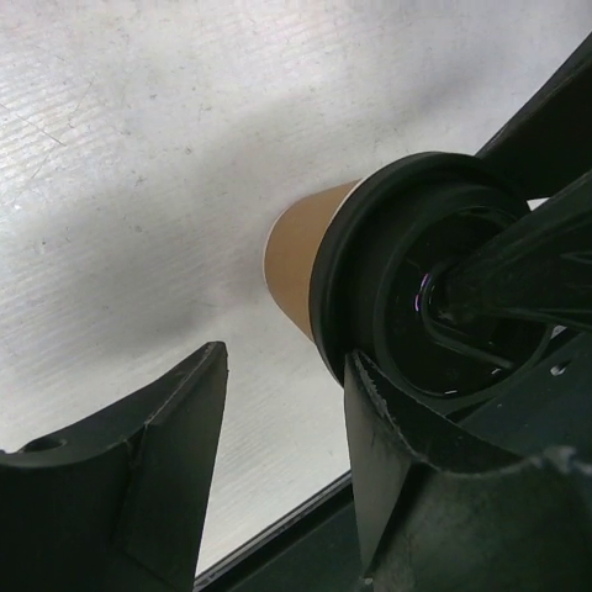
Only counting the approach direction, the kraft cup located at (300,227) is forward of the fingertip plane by 0.06 meters.
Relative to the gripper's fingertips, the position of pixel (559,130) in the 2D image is higher.
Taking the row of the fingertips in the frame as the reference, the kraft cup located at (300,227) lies above it.
